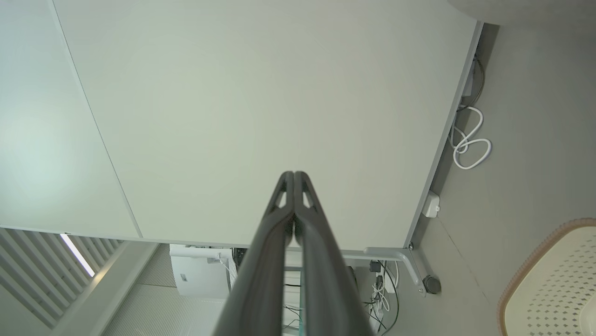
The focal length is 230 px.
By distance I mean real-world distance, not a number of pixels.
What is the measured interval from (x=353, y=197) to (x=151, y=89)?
0.772m

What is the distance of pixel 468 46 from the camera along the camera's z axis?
0.608 metres

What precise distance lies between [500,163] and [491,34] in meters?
0.375

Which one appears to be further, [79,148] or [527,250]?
[79,148]

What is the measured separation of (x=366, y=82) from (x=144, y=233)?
1095mm

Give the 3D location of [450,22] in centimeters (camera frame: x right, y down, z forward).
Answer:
(41.1, -38.3, 58.2)

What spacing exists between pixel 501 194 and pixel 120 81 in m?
1.127

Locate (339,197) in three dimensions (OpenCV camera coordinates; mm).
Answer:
(169, 117, 884)

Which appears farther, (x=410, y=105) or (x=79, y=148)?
(x=79, y=148)

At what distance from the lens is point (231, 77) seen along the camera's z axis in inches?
26.42

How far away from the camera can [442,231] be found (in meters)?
0.853

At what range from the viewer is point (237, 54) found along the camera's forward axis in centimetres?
63.9

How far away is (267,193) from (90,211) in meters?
0.773

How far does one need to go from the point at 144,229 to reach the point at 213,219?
0.327 meters

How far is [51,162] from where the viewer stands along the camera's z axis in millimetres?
824

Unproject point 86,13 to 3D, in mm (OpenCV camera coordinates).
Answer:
(-557, -411, 576)

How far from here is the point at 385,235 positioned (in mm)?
978

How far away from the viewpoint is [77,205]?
3.060 ft

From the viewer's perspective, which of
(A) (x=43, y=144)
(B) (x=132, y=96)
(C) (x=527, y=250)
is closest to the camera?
(C) (x=527, y=250)

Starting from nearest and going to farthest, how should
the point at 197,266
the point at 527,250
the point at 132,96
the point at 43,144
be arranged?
the point at 527,250, the point at 132,96, the point at 43,144, the point at 197,266

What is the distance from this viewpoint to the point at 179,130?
0.757 metres

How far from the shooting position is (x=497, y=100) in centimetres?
61.0

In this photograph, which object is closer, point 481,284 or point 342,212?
point 481,284
